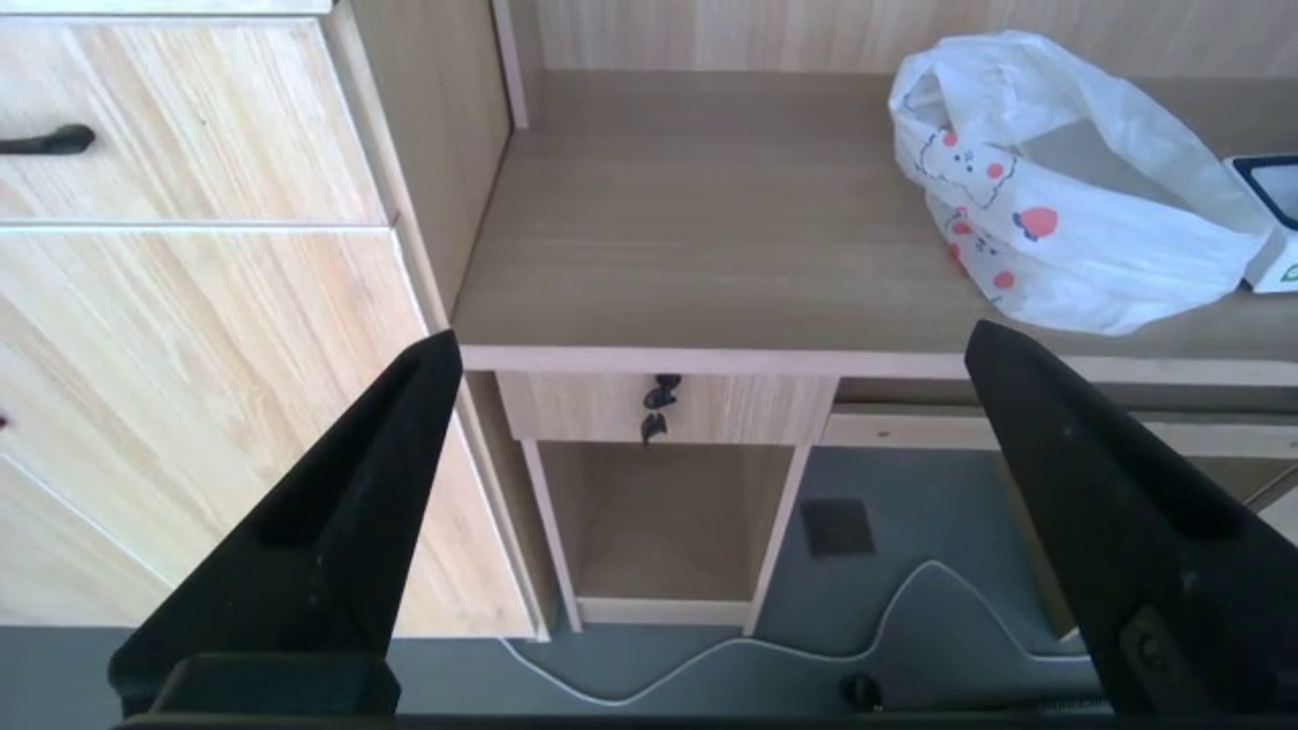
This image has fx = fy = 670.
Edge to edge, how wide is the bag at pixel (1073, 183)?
30.4 centimetres
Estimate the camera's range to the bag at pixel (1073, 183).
49.4 centimetres
